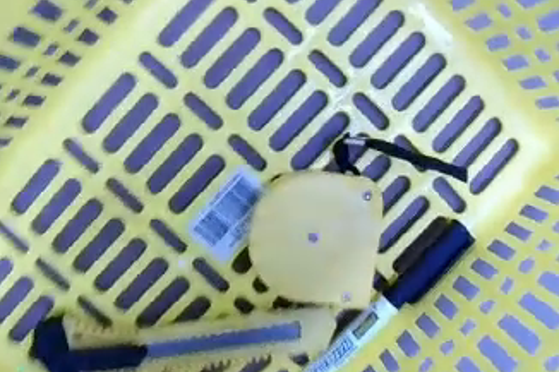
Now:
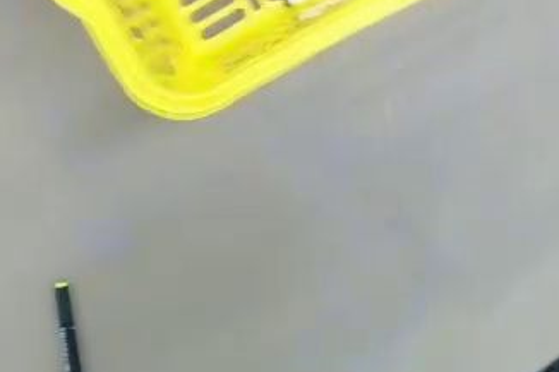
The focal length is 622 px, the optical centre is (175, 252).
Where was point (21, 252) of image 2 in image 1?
out of view
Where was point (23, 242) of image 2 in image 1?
out of view
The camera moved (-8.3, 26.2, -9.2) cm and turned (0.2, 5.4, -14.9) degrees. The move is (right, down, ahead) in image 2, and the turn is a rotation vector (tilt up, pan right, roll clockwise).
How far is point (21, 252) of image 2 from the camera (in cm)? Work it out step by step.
In image 1: out of view, so can't triangulate
Depth ≈ 45.2 cm
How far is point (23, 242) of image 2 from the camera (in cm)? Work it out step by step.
In image 1: out of view, so can't triangulate
Depth ≈ 45.0 cm
